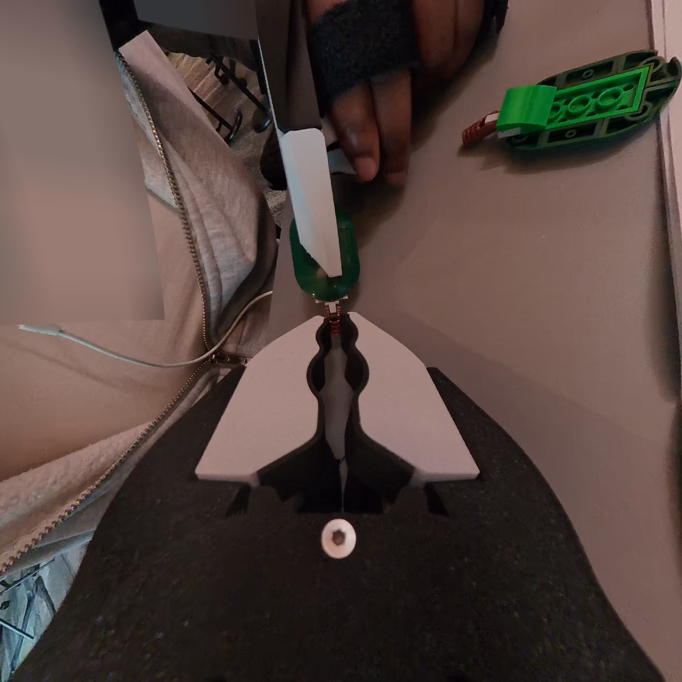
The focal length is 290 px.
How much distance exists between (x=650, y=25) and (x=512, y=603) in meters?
0.178

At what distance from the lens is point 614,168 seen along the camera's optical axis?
97mm

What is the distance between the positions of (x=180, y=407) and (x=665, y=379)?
0.778 ft

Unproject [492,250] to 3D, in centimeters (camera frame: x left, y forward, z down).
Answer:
(-6.1, 11.6, -3.7)

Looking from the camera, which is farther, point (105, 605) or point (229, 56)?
point (229, 56)

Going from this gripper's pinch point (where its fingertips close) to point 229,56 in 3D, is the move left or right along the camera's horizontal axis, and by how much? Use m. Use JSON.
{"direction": "left", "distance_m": 0.042}

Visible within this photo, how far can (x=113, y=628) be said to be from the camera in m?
0.040

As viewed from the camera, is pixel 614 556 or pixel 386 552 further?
pixel 614 556

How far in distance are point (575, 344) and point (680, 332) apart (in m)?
0.022

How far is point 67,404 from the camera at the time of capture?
0.528ft

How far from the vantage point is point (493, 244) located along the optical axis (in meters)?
0.116

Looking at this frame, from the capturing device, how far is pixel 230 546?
4.8cm

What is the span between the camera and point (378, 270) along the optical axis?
147 mm

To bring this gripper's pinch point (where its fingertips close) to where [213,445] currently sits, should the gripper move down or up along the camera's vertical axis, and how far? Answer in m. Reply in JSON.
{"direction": "down", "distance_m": 0.036}

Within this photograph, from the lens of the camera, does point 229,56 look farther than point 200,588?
Yes

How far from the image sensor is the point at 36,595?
2228 mm

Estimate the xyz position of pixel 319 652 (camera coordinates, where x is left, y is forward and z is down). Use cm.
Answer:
(0.3, 3.8, 4.2)

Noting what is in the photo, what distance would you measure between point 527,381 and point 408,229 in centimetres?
8.7

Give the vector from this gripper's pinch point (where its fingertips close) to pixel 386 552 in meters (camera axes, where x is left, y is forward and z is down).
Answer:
(-0.009, -0.096, 0.046)

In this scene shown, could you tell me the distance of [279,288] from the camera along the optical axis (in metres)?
0.193

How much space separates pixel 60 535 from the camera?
158 millimetres

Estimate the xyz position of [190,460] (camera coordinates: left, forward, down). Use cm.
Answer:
(3.4, 6.5, 2.7)

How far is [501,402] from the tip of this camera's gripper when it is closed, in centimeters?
7.9

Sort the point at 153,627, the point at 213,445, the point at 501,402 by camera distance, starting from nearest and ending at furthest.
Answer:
1. the point at 153,627
2. the point at 213,445
3. the point at 501,402

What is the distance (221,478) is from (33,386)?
0.163 metres

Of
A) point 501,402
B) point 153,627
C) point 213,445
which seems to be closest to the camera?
point 153,627

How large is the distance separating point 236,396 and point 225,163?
22.1 cm
